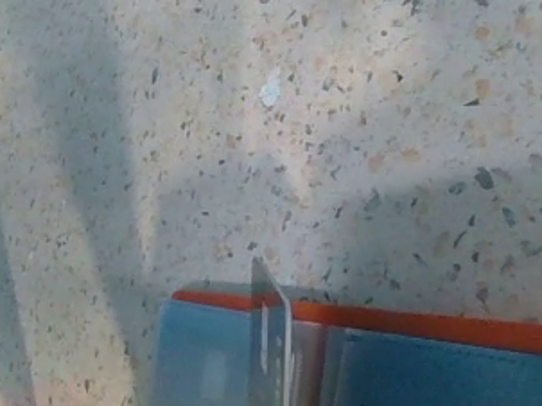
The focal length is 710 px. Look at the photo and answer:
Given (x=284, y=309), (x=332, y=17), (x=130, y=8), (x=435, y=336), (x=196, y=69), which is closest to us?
(x=435, y=336)

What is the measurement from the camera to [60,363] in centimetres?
24.9

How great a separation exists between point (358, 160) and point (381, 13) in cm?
3.4

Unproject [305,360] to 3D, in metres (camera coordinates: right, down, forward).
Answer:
(0.007, 0.034, 0.148)

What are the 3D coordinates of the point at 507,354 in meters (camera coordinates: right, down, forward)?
(0.039, 0.025, 0.112)

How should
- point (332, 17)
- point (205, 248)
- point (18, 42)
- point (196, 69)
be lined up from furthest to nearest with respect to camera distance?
point (18, 42)
point (196, 69)
point (205, 248)
point (332, 17)

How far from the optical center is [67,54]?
0.30 meters

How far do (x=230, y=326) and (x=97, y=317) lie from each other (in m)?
0.08

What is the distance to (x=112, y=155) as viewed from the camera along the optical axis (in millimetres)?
250

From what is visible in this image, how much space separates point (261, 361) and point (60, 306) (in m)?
0.13

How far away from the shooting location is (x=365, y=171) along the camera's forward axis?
0.16 m

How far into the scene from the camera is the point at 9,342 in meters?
0.29

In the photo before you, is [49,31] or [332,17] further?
[49,31]

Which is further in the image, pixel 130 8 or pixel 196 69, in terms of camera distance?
pixel 130 8

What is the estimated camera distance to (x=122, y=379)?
0.21 metres

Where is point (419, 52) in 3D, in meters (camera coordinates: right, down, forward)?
(0.031, -0.031, 0.152)

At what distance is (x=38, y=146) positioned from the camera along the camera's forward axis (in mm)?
303

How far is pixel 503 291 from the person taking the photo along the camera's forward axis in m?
0.12

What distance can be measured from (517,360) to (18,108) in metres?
0.28

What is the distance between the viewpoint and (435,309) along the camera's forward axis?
0.13 meters

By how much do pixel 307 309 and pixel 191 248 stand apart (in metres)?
0.06
